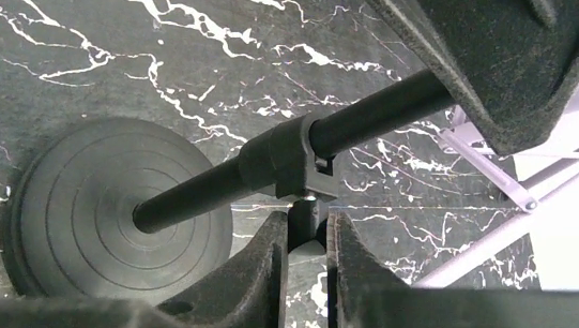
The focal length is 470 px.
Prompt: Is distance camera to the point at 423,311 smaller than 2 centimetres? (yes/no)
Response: no

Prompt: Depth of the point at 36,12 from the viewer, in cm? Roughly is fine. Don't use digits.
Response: twenty-five centimetres

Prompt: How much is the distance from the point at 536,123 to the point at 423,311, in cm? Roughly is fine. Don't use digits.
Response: eight centimetres

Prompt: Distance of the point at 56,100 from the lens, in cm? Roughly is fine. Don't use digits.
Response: twenty-five centimetres

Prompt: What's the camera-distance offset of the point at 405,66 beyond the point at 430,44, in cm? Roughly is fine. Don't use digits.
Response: thirty-eight centimetres

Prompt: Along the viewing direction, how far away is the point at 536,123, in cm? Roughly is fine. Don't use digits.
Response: ten centimetres

